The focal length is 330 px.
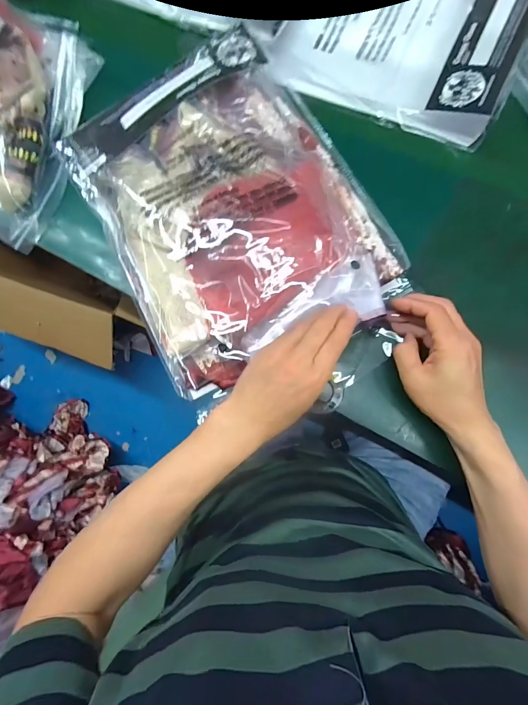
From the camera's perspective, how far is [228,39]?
1.373 feet

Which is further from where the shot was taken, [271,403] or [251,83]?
[251,83]

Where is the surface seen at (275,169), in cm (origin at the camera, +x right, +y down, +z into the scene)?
(1.3, -20.7, 37.0)

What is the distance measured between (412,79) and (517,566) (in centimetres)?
58.1

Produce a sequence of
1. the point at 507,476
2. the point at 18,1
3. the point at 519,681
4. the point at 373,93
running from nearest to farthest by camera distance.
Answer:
the point at 519,681 < the point at 507,476 < the point at 373,93 < the point at 18,1

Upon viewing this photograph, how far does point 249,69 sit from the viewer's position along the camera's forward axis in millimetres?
401

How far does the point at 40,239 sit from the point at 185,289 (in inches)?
10.54

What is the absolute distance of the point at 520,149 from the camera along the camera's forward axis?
0.420 metres

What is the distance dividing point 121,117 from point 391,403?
1.614 ft

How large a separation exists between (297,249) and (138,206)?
0.639ft

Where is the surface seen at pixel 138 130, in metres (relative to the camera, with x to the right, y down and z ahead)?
(-0.156, -0.276, 0.407)

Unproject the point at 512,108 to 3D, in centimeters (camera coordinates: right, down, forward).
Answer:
(31.8, -31.2, 41.8)

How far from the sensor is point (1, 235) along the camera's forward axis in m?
0.463

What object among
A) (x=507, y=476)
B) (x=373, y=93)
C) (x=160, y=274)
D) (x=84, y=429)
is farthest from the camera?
(x=84, y=429)

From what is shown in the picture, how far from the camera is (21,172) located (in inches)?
17.68

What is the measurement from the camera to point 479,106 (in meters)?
0.390

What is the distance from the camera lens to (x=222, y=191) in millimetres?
363

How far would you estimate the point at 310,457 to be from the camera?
49.0 cm

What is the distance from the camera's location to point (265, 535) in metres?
0.318

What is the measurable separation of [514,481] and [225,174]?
1.400ft

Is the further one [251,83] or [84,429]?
[84,429]

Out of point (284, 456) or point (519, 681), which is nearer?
point (519, 681)

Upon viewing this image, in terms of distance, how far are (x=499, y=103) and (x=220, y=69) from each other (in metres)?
0.339
